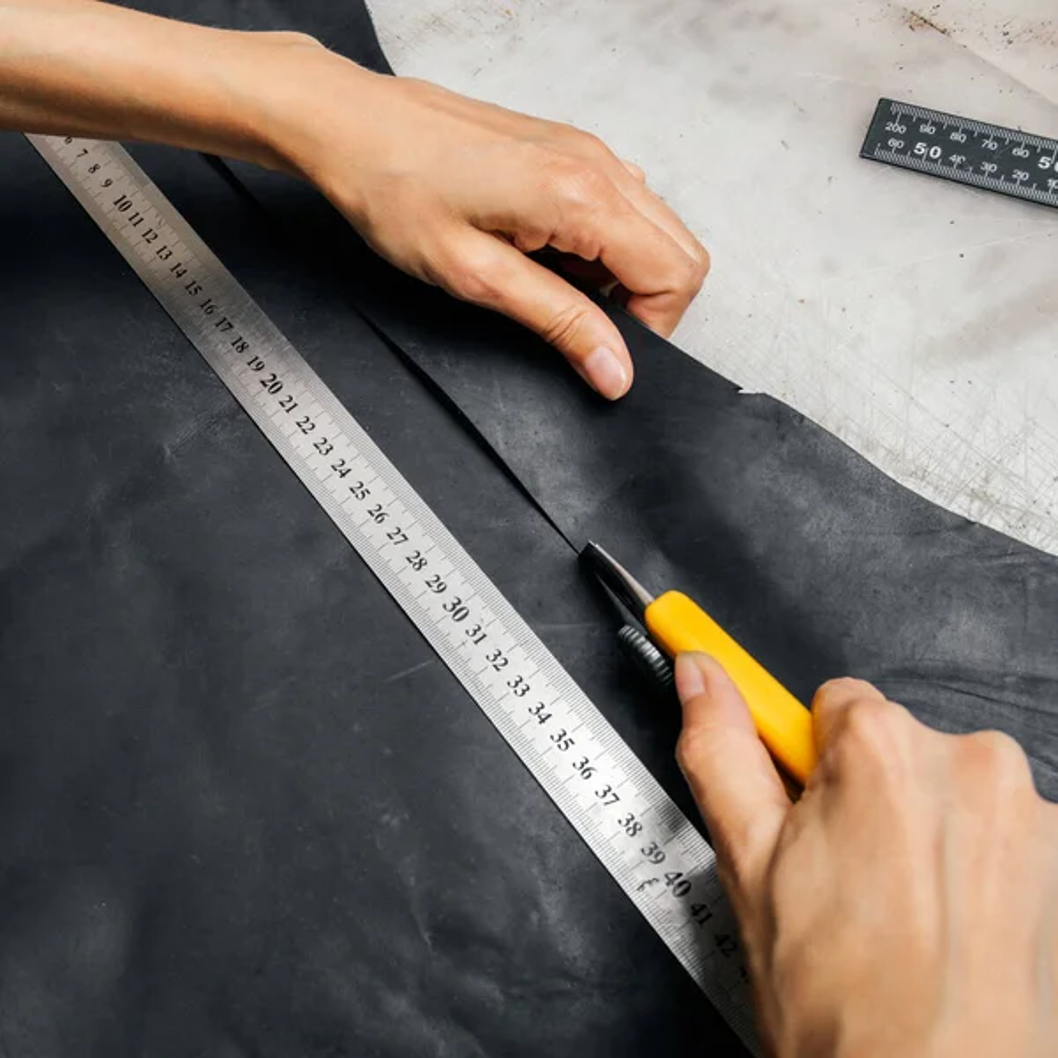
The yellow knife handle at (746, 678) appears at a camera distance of 47cm.
